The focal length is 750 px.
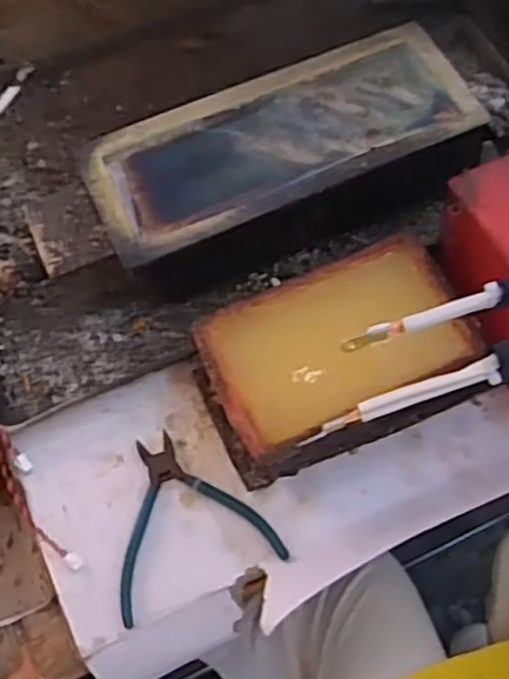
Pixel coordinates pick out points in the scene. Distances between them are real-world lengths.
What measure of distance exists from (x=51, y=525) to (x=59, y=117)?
0.44 meters

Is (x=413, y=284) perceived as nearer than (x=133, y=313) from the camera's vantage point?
Yes

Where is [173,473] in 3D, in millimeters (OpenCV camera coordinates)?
(-62, 109, 609)

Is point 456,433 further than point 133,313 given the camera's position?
No

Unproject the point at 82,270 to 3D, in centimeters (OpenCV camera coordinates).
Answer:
(-13.9, -5.6, 65.4)

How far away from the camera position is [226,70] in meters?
0.81

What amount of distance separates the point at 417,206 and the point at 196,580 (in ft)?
1.29

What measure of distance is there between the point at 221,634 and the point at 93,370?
9.66 inches

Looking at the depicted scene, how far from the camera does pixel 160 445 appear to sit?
0.62 metres

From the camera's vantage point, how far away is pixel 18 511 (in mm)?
622

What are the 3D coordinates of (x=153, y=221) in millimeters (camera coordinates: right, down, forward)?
(-80, -95, 636)

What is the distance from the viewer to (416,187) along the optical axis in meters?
0.70

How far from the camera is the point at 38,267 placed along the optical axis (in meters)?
0.66

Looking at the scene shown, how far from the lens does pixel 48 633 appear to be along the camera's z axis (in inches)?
23.30

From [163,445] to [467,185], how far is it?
321 mm

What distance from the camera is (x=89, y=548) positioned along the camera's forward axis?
0.60m

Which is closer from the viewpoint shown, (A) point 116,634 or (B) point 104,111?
(A) point 116,634

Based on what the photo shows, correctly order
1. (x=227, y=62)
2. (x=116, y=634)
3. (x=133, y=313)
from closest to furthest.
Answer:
(x=116, y=634) < (x=133, y=313) < (x=227, y=62)

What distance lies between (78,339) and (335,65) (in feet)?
1.12

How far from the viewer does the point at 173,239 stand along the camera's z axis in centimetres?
62.0

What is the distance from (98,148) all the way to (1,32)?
0.31 meters

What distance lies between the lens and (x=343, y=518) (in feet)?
1.87

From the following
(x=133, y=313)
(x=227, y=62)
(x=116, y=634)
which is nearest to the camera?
(x=116, y=634)
